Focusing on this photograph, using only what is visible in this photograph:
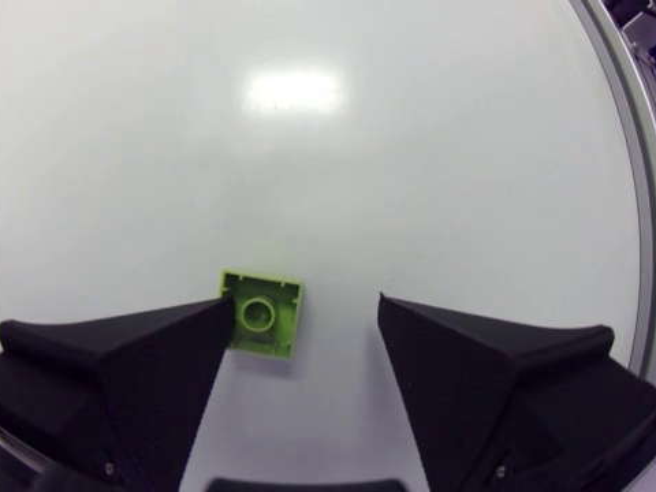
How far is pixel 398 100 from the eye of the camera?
0.15m

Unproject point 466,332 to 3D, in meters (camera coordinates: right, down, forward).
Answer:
(0.031, 0.020, 0.063)

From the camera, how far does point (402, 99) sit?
0.502 feet

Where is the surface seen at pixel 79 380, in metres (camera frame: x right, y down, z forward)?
(-0.041, 0.024, 0.037)

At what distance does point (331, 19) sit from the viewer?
147 millimetres

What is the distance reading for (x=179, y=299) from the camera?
0.15 meters

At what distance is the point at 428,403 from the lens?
0.08 metres

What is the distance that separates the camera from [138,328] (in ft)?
0.19

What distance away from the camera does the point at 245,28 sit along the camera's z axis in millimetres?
144

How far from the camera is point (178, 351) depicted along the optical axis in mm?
70

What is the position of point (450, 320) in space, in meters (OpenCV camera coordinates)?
(0.032, 0.020, 0.074)

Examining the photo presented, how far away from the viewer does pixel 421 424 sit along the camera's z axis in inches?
3.20
